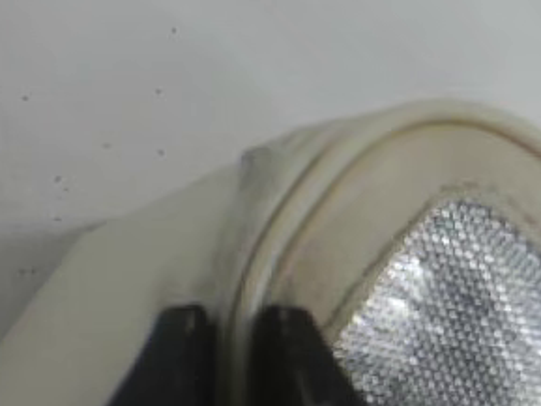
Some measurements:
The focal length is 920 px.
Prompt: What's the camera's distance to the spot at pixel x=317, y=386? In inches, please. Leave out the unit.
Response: 3.8

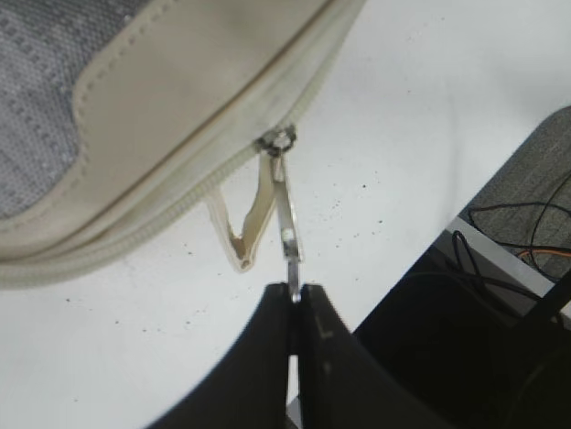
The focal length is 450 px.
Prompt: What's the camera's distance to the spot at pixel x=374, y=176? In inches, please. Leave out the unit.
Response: 11.4

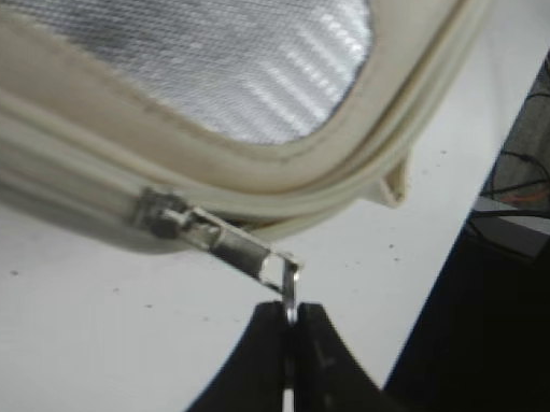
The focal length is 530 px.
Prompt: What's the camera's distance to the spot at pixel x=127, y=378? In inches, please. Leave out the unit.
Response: 10.0

